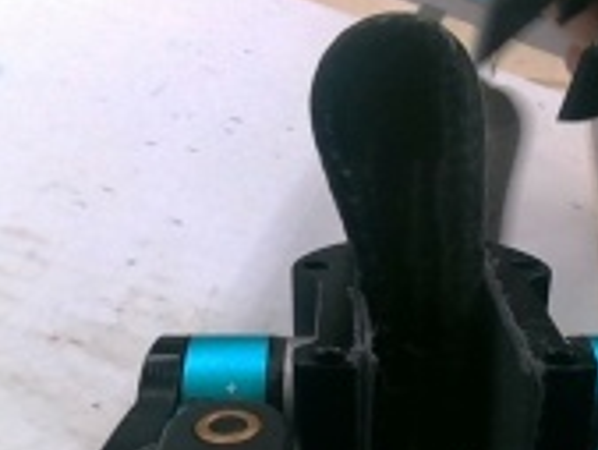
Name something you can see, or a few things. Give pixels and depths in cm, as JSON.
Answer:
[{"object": "black fabric pouch", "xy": [401, 178], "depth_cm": 8.7}]

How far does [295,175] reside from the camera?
37.4cm

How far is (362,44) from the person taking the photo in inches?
3.31

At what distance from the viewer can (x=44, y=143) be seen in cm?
34.6

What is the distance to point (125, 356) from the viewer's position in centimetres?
26.3

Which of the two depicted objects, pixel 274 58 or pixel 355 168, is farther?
pixel 274 58

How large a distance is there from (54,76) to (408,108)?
337mm

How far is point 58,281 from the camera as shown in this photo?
283mm

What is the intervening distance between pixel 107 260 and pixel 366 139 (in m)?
0.23

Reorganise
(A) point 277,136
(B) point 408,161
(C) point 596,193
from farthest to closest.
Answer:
(C) point 596,193, (A) point 277,136, (B) point 408,161

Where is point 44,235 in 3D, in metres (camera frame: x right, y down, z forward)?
(-0.097, 0.005, 0.301)

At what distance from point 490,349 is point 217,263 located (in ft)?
0.75

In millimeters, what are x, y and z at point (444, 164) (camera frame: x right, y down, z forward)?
(16, -7, 87)

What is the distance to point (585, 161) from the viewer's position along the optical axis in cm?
46.3

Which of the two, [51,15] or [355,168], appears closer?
[355,168]

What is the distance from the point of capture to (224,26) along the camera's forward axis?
481mm

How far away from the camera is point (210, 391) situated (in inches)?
3.48

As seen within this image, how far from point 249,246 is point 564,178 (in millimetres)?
210
